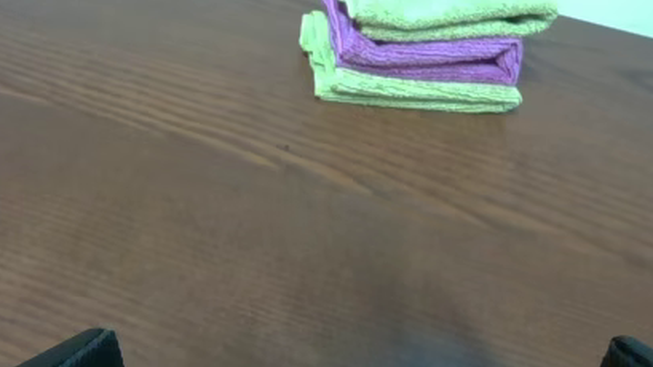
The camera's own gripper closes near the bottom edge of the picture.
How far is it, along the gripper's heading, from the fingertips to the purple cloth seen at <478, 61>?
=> 0.306 m
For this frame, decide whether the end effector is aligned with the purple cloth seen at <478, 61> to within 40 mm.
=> no
